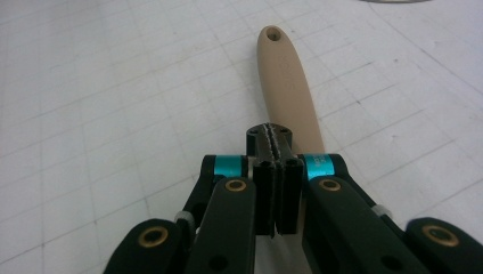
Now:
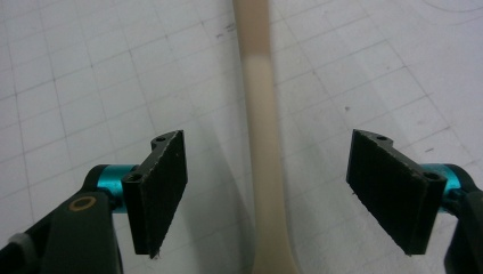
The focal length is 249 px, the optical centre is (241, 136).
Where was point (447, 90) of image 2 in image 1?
out of view
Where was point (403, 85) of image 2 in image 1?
out of view
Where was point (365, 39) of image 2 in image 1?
[459, 175]
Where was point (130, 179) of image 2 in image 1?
on the gripper
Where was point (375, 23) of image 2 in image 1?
[465, 151]
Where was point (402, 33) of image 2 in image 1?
out of view
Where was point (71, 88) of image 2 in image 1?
[62, 260]
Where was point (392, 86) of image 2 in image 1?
out of view
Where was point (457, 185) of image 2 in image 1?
on the gripper
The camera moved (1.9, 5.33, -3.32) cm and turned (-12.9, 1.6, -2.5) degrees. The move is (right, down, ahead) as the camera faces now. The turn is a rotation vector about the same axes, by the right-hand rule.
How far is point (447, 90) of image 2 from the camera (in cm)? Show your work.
Match in image 1: out of view, so can't triangulate
Depth ≈ 13.3 cm
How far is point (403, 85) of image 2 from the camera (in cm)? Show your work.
Match in image 1: out of view, so can't triangulate
Depth ≈ 13.5 cm
